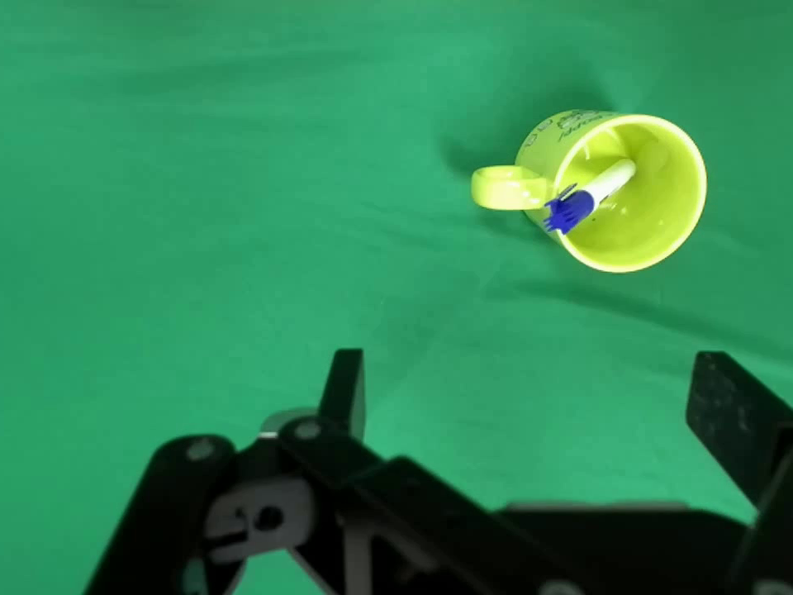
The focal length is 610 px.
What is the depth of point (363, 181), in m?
0.411
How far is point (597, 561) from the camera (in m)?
0.085
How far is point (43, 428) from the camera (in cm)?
45.0
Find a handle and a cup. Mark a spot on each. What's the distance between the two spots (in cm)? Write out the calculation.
Handle: at (510, 188), depth ≈ 34.4 cm
Cup: at (639, 224), depth ≈ 38.4 cm
Gap in the image plane ≈ 8.9 cm
Depth gap = 38.4 − 34.4 = 4.0 cm
Distance = √(gap in the image plane² + depth gap²) = √(8.9² + 4.0²) = 9.8 cm
